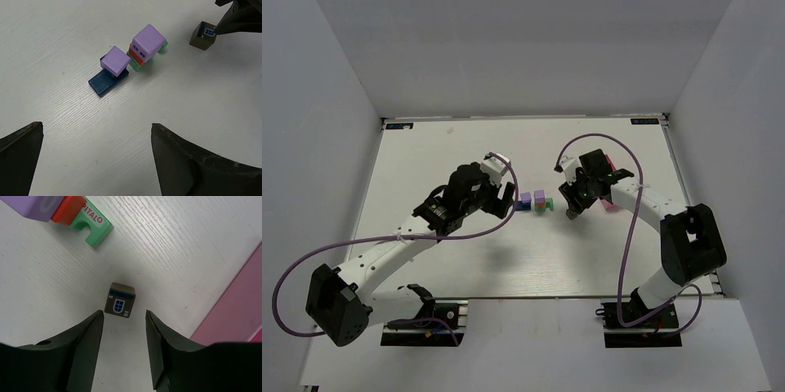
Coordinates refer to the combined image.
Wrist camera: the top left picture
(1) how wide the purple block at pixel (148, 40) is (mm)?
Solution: 38 millimeters
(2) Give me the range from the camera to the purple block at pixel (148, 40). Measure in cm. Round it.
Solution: 25 centimeters
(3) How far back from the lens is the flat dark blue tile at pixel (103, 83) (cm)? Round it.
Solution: 32 centimeters
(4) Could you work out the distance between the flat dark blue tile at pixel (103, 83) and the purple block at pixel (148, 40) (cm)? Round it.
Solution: 10 centimeters
